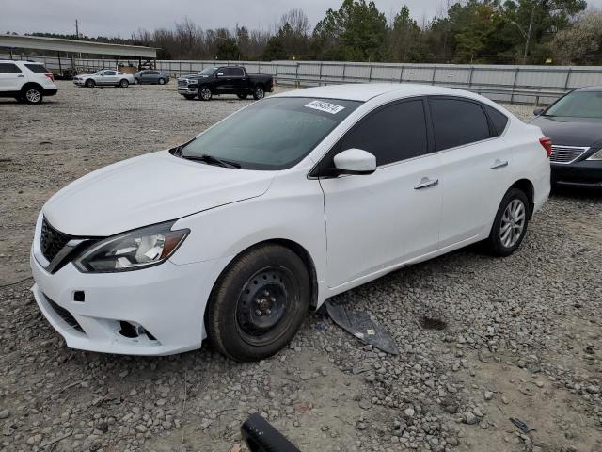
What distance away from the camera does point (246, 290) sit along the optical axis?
9.16ft

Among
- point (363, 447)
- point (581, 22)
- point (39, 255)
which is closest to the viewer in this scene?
point (363, 447)

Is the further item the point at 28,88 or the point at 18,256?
the point at 28,88

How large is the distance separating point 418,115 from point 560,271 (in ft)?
6.95

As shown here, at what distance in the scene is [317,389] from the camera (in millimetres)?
2779

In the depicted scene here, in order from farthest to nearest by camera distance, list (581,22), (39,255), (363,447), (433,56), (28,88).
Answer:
(433,56) > (581,22) > (28,88) > (39,255) > (363,447)

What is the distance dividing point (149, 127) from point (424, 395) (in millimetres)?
12635

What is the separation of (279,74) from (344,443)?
137 ft

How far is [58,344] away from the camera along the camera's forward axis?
10.2 ft

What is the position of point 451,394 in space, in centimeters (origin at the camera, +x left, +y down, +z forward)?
(-88, 98, 275)

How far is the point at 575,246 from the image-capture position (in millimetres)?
5117

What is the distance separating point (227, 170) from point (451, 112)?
2118 millimetres

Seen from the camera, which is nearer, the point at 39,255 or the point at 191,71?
the point at 39,255

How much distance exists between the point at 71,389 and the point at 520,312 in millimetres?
3196

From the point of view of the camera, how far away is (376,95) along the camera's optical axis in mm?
3605

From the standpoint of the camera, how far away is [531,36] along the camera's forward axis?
52.2 meters

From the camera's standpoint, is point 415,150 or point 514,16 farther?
point 514,16

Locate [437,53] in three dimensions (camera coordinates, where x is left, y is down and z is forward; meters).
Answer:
(-19.10, -24.09, 66.06)

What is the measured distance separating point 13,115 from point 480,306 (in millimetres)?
16952

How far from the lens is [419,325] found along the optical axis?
11.4ft

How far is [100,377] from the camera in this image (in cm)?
282

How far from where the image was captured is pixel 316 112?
11.7ft

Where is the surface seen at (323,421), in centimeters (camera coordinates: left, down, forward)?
(-12, 104, 253)
